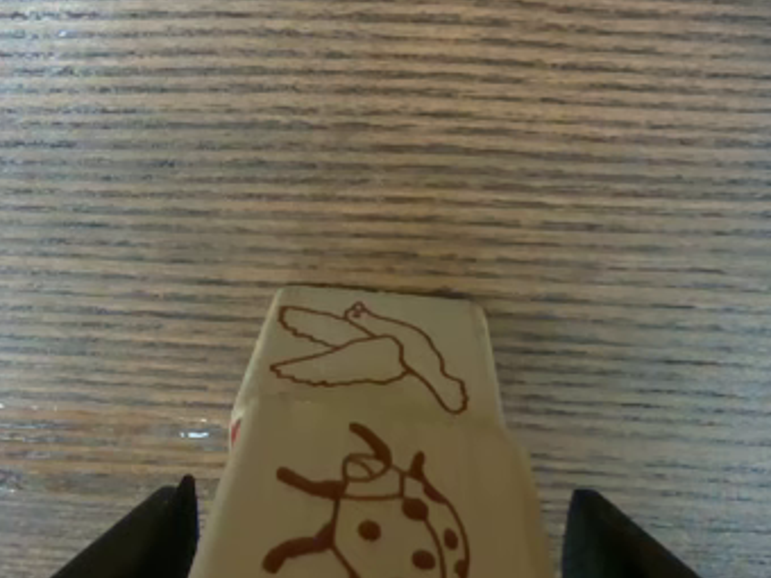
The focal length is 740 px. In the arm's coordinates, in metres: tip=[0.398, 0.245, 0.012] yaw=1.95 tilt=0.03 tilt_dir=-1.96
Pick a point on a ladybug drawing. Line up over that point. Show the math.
Ladybug drawing: at (393, 536)
Where the gripper would land: (381, 423)
Error right in the picture ≈ 0.003 m
Error up in the picture ≈ 0.024 m, ignoring height (the point only appears below the landing spot because of the viewpoint)
Picture right, in the arm's axes = (cos(yaw), sin(yaw)) = (cos(1.95), sin(1.95)) = (-0.370, 0.929)
Picture up, in the arm's axes = (-sin(yaw), cos(yaw)) = (-0.929, -0.370)
Move = error right × picture right + error up × picture up = 0.003 × (-0.370, 0.929) + 0.024 × (-0.929, -0.370) = (-0.023, -0.006) m
Goal = tip + move = (0.398, 0.245) + (-0.023, -0.006) = (0.375, 0.239) m
Distance to move = √((-0.023)² + (-0.006)²) = 0.024 m
Already lined up (within 0.02 m)? 0.024 ≥ 0.02, so no
